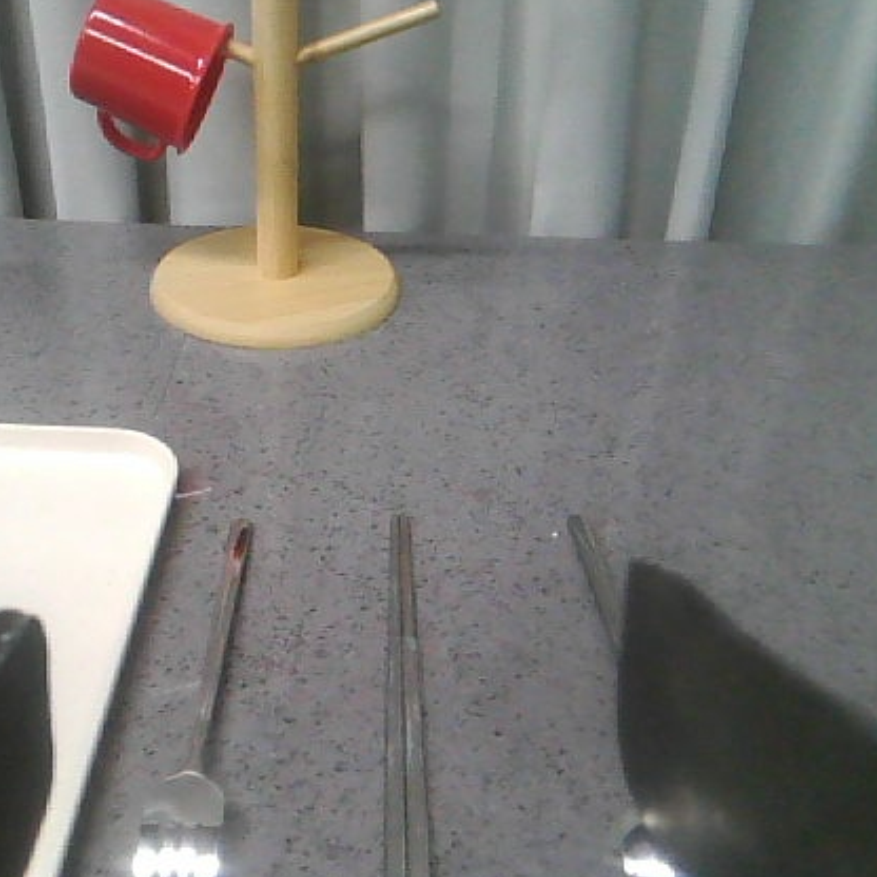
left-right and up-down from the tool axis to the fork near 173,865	Left: 4.7 centimeters, down: 16.5 centimeters.
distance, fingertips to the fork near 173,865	22.0 centimeters.
